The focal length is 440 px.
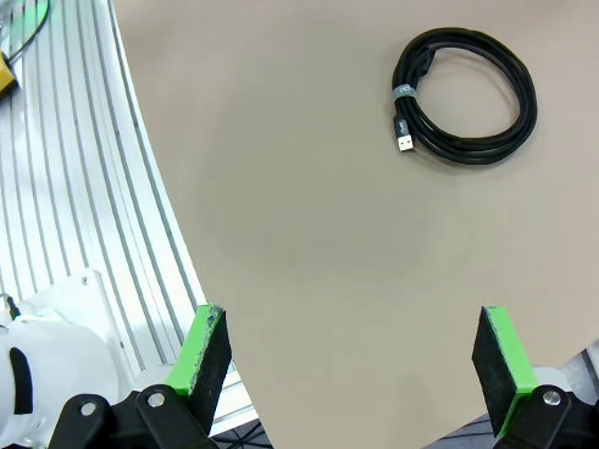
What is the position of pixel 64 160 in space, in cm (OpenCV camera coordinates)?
(-34.0, -9.3, 56.9)

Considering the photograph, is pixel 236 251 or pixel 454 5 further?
pixel 454 5

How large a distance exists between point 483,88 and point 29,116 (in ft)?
2.117

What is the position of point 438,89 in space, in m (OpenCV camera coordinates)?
(0.133, -0.133, 0.401)

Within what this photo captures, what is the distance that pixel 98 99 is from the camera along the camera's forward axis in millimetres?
591

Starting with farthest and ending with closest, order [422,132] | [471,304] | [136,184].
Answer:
[136,184], [422,132], [471,304]

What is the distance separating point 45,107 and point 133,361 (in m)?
0.414

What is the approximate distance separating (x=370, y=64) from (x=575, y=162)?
228mm

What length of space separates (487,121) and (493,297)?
169 mm

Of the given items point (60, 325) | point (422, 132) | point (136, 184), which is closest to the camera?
point (422, 132)

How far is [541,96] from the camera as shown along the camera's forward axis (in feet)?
1.296

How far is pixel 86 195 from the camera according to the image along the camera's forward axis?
55.1 cm

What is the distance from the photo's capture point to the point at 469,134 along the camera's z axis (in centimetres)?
38.7

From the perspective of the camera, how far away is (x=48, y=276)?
0.524 m

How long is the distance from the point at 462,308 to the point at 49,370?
0.387 metres

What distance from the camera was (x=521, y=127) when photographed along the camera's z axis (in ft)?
1.213

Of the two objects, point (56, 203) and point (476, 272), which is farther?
point (56, 203)

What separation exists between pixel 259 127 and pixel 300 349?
7.92 inches

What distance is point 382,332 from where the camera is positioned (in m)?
0.346

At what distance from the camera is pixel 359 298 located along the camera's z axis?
0.354m

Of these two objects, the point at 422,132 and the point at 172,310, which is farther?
the point at 172,310

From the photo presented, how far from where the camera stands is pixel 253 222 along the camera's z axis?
1.233ft

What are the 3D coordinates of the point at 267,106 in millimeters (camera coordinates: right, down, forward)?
(-31, -111, 405)
